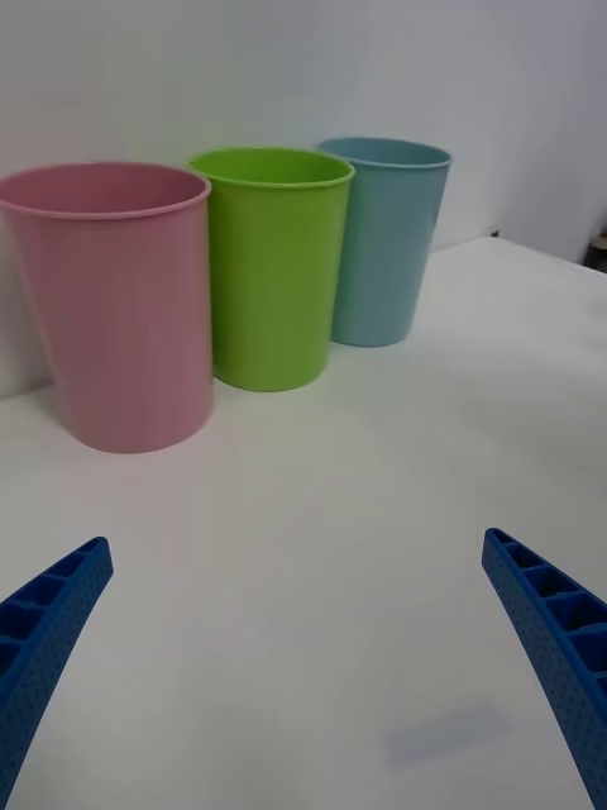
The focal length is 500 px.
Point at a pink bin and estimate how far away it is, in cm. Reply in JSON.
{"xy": [120, 318], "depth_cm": 38.4}
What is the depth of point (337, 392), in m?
0.57
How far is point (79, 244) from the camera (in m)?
0.34
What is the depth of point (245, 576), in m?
0.37
